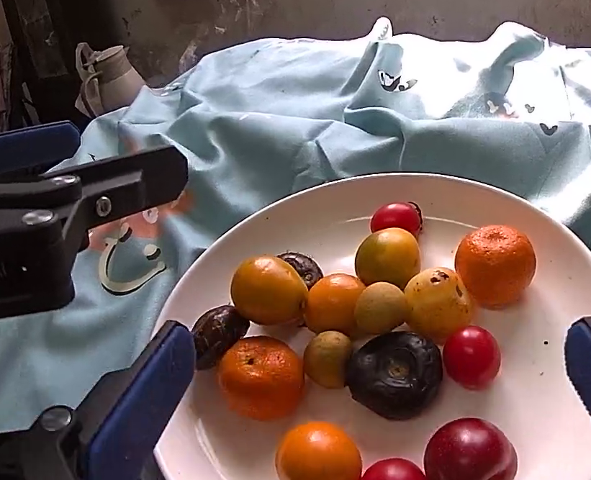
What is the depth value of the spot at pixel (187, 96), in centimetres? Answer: 52.9
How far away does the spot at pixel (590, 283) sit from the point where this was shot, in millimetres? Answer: 197
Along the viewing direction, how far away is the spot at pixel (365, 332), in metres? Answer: 0.221
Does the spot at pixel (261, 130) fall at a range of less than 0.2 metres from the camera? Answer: No
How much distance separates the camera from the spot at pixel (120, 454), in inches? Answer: 3.1
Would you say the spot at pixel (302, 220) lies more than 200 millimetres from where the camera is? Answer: Yes
